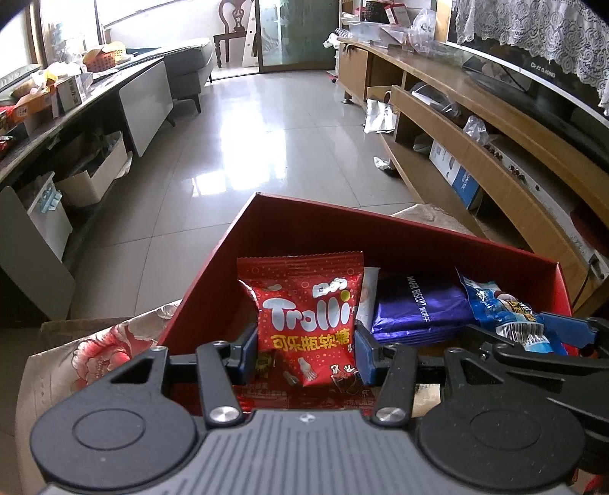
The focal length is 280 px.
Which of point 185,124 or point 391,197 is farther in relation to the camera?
point 185,124

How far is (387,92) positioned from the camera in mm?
826

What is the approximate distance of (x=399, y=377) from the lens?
0.255 ft

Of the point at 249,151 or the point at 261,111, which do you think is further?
the point at 261,111

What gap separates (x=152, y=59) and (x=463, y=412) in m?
1.62

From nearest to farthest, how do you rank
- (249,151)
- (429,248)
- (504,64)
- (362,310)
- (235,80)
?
(362,310), (429,248), (504,64), (249,151), (235,80)

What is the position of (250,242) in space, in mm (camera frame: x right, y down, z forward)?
(-45, -17, 225)

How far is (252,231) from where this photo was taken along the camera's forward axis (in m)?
0.23

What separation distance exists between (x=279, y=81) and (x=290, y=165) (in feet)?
4.32

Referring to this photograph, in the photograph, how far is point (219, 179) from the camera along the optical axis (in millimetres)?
856

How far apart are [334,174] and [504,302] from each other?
784 mm

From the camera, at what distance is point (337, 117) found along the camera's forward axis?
1223 mm

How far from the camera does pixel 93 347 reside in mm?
201

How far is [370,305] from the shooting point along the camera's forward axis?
0.590ft

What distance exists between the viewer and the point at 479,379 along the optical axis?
0.255ft

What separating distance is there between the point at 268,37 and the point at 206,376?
2627 millimetres

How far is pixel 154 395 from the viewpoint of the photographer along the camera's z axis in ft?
0.20

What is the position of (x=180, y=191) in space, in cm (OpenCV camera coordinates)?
(-40.3, -23.3, 82.1)

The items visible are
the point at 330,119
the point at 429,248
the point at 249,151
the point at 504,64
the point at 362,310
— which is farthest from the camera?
the point at 330,119

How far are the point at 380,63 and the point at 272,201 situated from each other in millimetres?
1022

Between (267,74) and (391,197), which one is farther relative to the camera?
(267,74)

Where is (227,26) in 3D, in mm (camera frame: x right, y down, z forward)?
(-906, -2721, 2284)

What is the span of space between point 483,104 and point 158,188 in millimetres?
936
